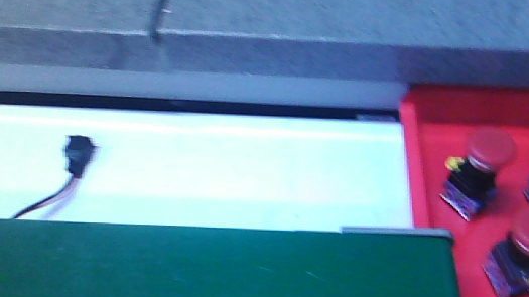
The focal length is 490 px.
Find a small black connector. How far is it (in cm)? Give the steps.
Pixel: (79, 149)
Edge pixels: (73, 175), (83, 136)
Apparent size = √((83 - 73)² + (175 - 136)²) = 40 px
Real size ≈ 3.8 cm
Distance from the camera = focal length × real size / apparent size = 490 × 3.8 / 40 = 46.5 cm
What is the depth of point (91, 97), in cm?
50.0
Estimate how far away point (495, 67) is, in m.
0.43
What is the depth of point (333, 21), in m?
0.43
